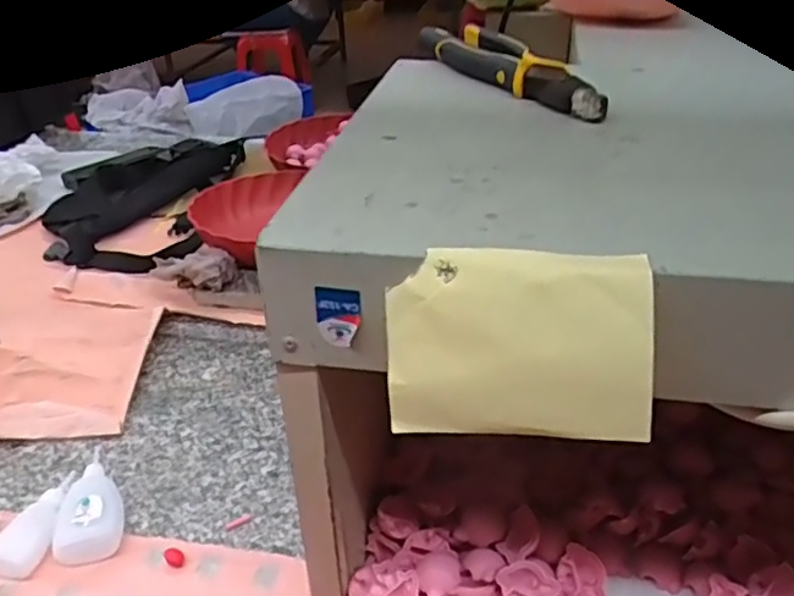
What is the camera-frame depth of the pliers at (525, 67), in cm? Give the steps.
Opposite edges: (421, 29), (608, 108)
Actual span across the line of sight: about 13.9 cm
Apparent span = sqrt((608 - 421)^2 + (108 - 29)^2) = 203 px
Focal length: about 680 px
Distance from the camera = focal length * actual span / apparent span = 680 * 13.9 / 203 = 46.6 cm
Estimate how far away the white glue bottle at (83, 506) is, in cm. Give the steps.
Opposite edges: (97, 447), (70, 565)
Actual span across the line of sight: about 9.1 cm
Apparent span = sqrt((97 - 70)^2 + (565 - 447)^2) = 121 px
Distance from the camera = focal length * actual span / apparent span = 680 * 9.1 / 121 = 51.1 cm
